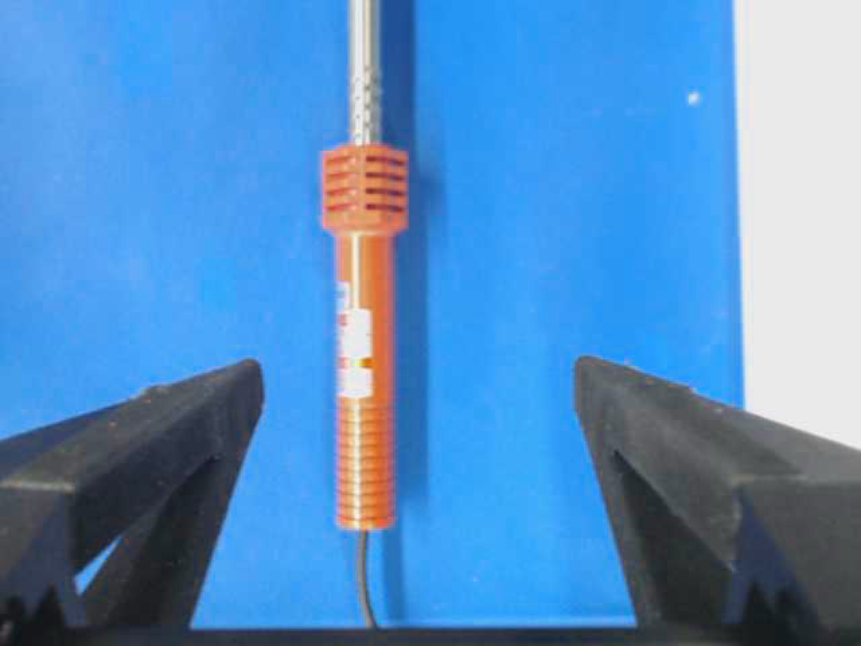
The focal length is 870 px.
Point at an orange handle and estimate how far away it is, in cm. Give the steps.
Position in the image: (366, 182)
Edges: (365, 146), (365, 529)
Size in pixels = 529 - 146 = 383 px
True size ≈ 10.5 cm
Distance = focal length * true size / size in pixels = 870 * 10.5 / 383 = 23.9 cm
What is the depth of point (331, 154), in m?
0.243
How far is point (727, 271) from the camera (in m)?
0.259
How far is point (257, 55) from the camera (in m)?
0.257
